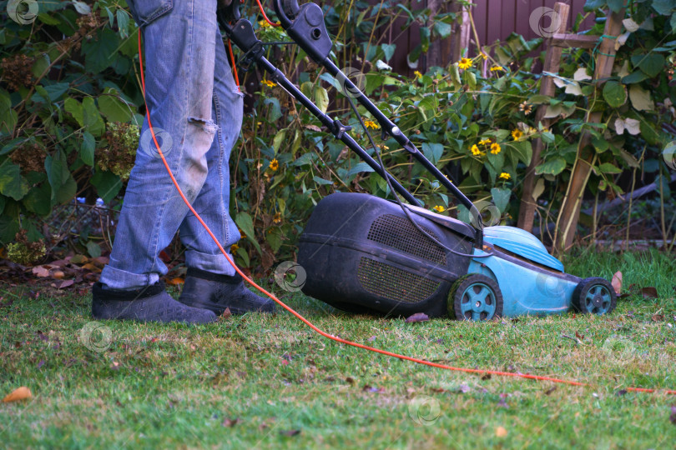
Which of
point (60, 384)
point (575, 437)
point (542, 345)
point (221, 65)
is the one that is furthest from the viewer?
point (221, 65)

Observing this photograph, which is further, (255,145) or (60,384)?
(255,145)

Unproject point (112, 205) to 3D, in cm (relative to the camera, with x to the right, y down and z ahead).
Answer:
(-122, -11, 715)

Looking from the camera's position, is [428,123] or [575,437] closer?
[575,437]

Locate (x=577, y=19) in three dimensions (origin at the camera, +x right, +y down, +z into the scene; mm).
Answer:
(1339, -1148, 7355)

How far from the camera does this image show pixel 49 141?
20.2 ft

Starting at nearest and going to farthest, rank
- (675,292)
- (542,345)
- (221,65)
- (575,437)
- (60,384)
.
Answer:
(575,437), (60,384), (542,345), (221,65), (675,292)

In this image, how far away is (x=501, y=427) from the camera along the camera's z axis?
96.7 inches

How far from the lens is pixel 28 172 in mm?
5844

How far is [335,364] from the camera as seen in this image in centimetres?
345

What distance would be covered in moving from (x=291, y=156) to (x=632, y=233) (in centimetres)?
339

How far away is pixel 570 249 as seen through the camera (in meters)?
7.23

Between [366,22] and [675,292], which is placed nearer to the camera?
[675,292]

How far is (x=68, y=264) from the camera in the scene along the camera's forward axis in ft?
21.8

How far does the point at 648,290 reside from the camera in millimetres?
5910

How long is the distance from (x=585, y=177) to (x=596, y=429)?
462 centimetres

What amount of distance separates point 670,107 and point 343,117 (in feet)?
5.63

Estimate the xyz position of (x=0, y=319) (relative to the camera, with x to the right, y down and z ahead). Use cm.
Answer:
(-119, 33, 465)

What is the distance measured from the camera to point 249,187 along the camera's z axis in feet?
21.9

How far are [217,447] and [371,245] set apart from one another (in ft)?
7.05

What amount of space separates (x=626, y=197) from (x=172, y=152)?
496 cm

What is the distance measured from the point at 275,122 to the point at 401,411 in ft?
14.8

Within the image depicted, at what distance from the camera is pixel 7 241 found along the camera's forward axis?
606 centimetres
